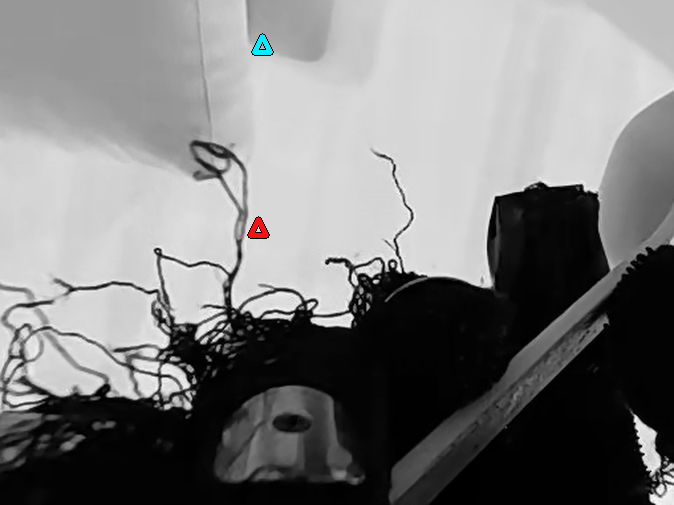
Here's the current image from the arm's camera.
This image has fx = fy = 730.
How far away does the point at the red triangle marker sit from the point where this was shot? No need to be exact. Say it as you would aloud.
Fifty-three centimetres
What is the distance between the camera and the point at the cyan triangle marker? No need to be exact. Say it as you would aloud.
Fifty-one centimetres
